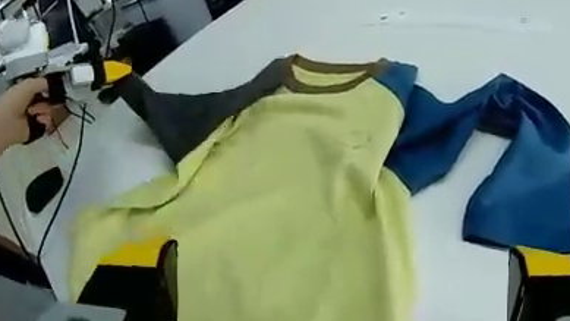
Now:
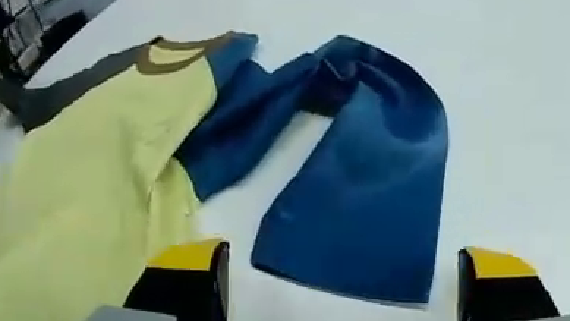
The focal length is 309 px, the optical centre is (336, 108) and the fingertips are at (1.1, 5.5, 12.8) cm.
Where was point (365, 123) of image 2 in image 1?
[533, 141]
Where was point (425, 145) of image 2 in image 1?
[567, 158]
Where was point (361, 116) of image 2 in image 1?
[530, 136]
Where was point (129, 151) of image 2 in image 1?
[334, 155]
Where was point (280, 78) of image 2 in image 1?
[463, 105]
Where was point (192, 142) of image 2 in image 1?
[392, 151]
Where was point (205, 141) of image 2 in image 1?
[402, 150]
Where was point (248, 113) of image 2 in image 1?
[440, 131]
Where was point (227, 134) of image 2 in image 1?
[420, 145]
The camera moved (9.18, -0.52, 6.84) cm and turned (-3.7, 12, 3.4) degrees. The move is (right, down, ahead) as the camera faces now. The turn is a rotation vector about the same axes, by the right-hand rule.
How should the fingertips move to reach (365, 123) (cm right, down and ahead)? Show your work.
Same point in image 1: (533, 141)
Lens distortion: too large to triangulate
Depth ≈ 16.5 cm
Right of the camera = (x - centre x) × depth / focal length = (365 - 336) × 16.5 / 309 = 1.5 cm
Down from the camera = (y - centre y) × depth / focal length = (123 - 108) × 16.5 / 309 = 0.8 cm
Offset = (right, down, depth) - fingertips = (1.5, 0.8, 16.5) - (1.1, 5.5, 12.8) = (0.4, -4.7, 3.7) cm
Would the fingertips close on that exact spot? no
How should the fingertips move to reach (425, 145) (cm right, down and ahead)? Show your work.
Same point in image 1: (567, 158)
Lens distortion: too large to triangulate
Depth ≈ 16.4 cm
Right of the camera ≈ 4.9 cm
Down from the camera ≈ 2.1 cm
Offset = (right, down, depth) - fingertips = (4.9, 2.1, 16.4) - (1.1, 5.5, 12.8) = (3.8, -3.4, 3.6) cm
Would the fingertips close on that exact spot? no
